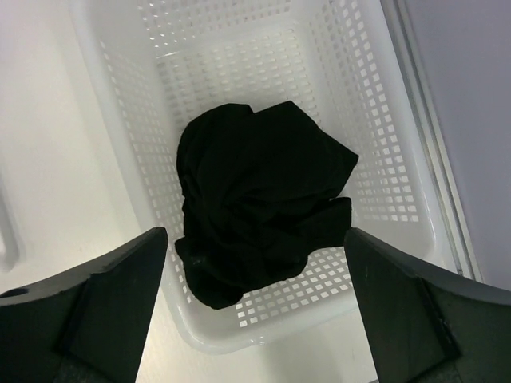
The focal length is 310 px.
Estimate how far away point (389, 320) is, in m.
0.103
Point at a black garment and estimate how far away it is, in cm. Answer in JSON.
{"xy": [261, 175], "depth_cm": 29.6}
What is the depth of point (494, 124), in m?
0.368
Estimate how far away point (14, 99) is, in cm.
34.5
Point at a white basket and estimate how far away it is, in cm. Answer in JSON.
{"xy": [168, 60], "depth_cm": 35.9}
